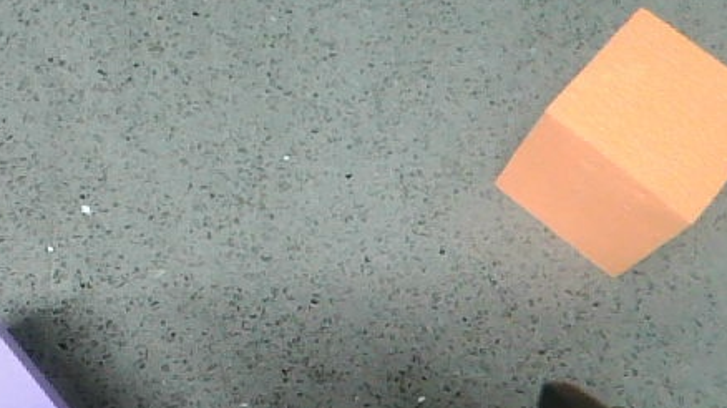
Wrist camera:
* **the orange cube est. width (cm):** 6
* **viewer distance to the orange cube (cm):** 28
